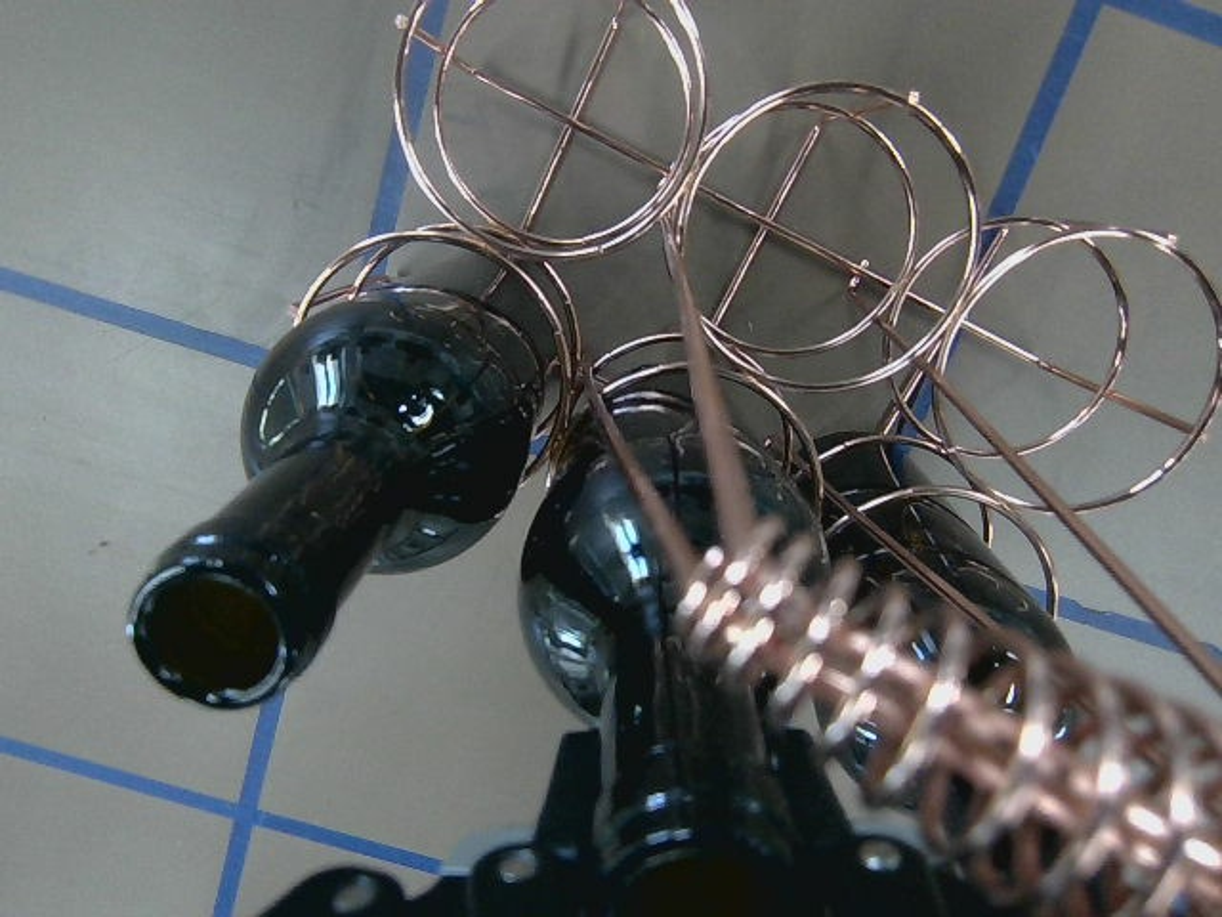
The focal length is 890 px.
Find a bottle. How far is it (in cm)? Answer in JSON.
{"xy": [388, 419], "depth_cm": 20.7}
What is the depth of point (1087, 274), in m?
0.365
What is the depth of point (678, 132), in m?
0.352
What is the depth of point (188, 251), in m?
0.372
